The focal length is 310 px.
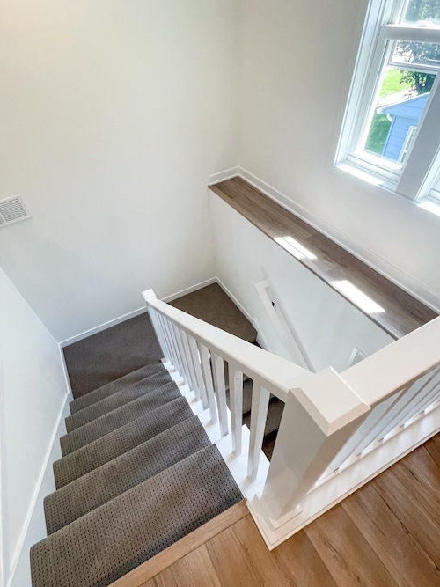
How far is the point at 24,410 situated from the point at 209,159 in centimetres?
220

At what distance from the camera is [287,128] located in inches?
81.5

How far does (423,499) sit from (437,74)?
1.61 meters

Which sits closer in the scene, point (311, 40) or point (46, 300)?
point (311, 40)

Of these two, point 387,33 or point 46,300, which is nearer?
point 387,33

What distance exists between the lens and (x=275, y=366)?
2.33ft

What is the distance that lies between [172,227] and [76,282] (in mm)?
969

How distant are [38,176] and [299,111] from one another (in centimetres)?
170

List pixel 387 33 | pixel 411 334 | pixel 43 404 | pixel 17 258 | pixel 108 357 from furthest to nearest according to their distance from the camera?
pixel 108 357 → pixel 17 258 → pixel 43 404 → pixel 387 33 → pixel 411 334

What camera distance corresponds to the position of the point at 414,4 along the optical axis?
1.34 metres

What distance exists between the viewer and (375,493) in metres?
1.21

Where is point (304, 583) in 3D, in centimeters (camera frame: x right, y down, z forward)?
(28, 95, 103)

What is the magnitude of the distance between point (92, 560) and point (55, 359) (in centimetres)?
174

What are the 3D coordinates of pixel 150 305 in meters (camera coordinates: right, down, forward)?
(-0.39, 0.07, 1.72)

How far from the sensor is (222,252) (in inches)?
121

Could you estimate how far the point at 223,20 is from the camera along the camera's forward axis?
204 centimetres

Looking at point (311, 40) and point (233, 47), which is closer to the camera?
point (311, 40)

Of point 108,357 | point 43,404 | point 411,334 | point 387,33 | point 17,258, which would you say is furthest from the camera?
point 108,357

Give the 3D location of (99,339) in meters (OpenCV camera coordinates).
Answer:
(-1.19, 0.45, 3.00)

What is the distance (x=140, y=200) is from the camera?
2485mm

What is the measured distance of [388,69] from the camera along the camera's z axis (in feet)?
4.94

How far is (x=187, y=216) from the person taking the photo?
2822 millimetres

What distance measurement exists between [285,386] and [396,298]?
1291 millimetres
